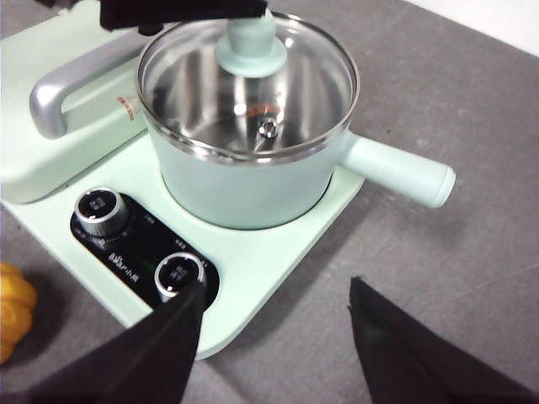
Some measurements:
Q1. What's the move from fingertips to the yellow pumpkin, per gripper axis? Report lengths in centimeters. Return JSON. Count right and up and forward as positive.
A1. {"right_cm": -18.9, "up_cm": -9.2, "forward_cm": 13.1}

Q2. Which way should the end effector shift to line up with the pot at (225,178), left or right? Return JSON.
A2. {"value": "left"}

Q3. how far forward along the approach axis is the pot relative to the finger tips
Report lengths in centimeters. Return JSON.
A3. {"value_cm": 13.4}

